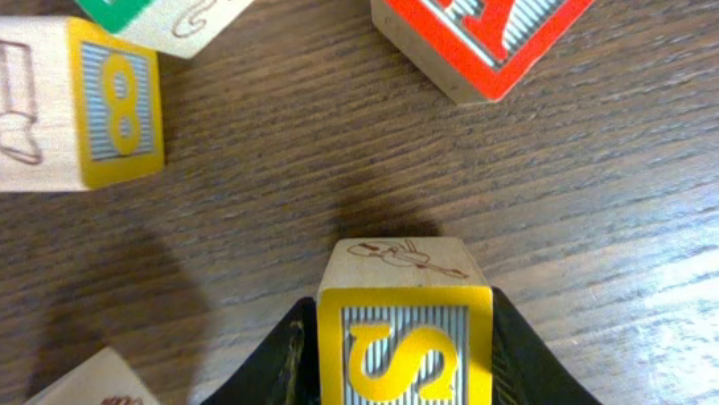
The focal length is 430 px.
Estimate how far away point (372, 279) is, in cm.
7.6
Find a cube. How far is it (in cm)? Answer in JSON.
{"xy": [64, 118], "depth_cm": 7.4}
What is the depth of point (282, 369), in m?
0.063
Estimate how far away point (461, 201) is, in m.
0.108
